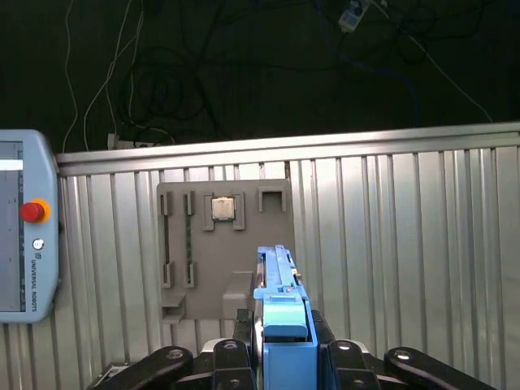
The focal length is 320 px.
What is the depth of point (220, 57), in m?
1.333
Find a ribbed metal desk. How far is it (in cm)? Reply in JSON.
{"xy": [406, 243], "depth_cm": 50.2}
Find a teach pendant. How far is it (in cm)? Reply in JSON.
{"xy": [23, 236], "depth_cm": 48.3}
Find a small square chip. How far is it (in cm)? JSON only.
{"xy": [224, 208], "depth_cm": 48.8}
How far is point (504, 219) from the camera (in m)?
0.498
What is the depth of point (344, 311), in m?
0.508
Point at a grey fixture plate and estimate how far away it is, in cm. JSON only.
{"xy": [224, 268], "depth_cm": 50.3}
